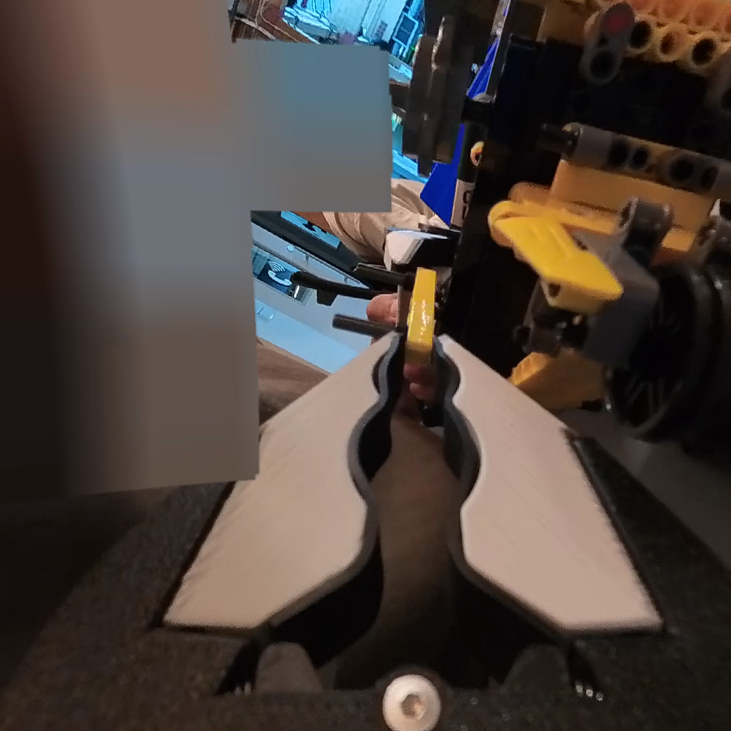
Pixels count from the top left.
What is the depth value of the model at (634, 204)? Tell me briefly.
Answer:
Depth: 9.9 centimeters.
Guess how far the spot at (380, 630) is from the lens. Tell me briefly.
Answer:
Looks like 23.3 centimeters.
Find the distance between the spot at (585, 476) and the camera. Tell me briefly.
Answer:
It's about 8.2 centimeters away.
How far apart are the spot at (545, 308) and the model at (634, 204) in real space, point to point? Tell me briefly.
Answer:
Somewhere around 2.7 centimeters.
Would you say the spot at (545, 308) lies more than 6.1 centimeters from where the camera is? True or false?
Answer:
true
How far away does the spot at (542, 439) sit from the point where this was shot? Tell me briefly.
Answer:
9.1 centimeters, roughly.
